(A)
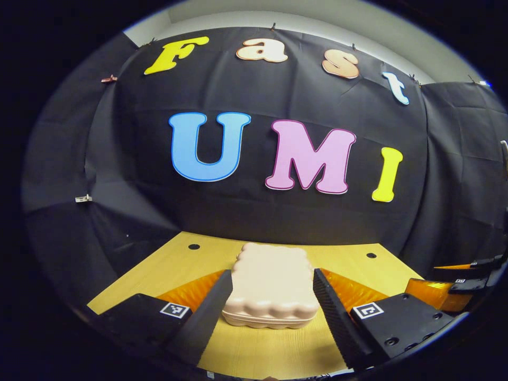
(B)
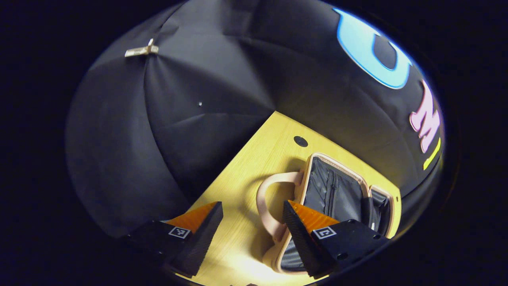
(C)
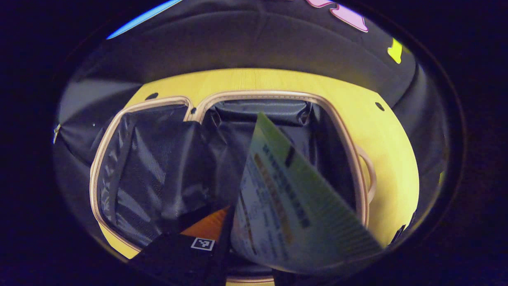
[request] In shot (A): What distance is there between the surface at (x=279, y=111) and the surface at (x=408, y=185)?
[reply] 81.3 centimetres
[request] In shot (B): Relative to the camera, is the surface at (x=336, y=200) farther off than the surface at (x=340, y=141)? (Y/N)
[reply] N
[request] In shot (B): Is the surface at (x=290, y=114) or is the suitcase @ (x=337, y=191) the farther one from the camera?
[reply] The surface at (x=290, y=114)
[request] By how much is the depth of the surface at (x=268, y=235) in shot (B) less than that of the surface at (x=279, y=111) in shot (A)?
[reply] 46.0 centimetres
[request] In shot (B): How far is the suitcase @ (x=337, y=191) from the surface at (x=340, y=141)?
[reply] 33.1 centimetres
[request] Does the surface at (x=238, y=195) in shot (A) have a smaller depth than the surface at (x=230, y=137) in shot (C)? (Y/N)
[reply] N
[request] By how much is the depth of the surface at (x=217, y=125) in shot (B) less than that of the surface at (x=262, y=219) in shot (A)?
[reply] 30.1 centimetres
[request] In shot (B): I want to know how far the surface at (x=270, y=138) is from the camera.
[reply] 39.0 centimetres
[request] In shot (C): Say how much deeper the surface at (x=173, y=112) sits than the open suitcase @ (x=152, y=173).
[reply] 5.5 centimetres
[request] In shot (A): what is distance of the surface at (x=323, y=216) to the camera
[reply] 73.6 centimetres
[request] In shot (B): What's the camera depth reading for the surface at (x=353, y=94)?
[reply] 27.2 centimetres
